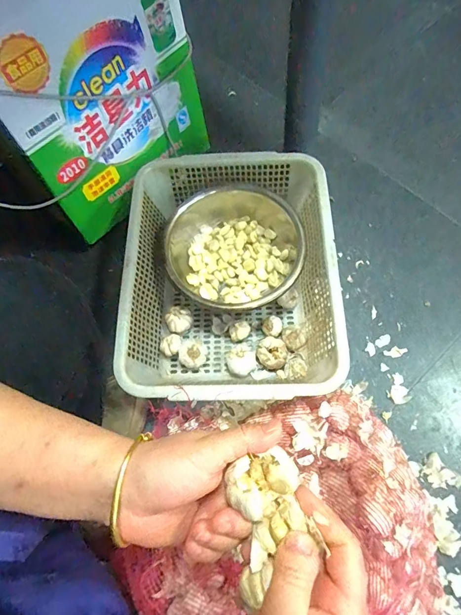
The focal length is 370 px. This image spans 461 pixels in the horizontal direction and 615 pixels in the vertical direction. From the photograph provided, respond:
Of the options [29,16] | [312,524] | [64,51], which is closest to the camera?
[312,524]

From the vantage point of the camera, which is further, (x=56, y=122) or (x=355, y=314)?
(x=355, y=314)

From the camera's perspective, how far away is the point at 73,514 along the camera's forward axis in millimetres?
253

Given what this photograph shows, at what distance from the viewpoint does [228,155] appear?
2.444ft

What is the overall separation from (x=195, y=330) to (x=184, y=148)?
1.357ft

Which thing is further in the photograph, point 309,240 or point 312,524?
point 309,240

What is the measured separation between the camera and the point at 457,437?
650mm

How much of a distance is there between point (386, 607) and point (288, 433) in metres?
0.238

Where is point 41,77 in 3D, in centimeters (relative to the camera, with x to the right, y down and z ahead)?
(-28.0, -34.1, 55.0)

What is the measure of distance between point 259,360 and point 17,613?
475 mm

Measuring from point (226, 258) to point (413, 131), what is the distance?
0.581 meters

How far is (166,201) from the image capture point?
81.5cm

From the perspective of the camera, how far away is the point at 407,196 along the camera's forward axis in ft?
2.751

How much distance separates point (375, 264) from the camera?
2.582ft

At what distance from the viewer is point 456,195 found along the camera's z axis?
0.836 m

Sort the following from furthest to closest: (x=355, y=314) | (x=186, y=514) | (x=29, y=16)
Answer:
(x=355, y=314) → (x=29, y=16) → (x=186, y=514)

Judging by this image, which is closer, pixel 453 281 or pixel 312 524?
pixel 312 524

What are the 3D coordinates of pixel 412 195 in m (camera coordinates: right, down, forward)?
(0.411, -0.254, 0.841)

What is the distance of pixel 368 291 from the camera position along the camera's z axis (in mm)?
765

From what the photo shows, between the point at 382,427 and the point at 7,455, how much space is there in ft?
1.782

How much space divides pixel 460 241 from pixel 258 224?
16.80 inches

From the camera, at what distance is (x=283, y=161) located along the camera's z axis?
74.0 centimetres

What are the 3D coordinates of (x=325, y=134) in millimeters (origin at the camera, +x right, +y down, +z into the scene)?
(223, -408, 877)
